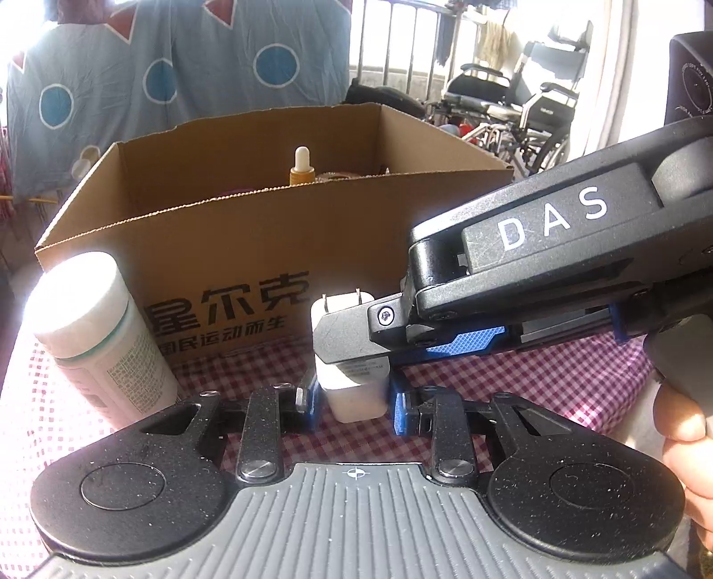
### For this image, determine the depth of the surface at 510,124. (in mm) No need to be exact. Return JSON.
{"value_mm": 990}

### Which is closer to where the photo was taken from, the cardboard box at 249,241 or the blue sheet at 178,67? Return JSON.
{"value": "cardboard box"}

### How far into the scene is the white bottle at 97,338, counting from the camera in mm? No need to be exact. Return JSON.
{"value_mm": 91}

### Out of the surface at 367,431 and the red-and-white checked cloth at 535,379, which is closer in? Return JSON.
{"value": "surface at 367,431"}

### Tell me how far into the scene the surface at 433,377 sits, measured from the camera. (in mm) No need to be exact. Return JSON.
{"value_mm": 204}

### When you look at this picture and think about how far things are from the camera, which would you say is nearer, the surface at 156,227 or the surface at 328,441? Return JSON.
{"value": "surface at 156,227"}

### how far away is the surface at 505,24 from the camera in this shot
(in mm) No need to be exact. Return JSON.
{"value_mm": 1343}

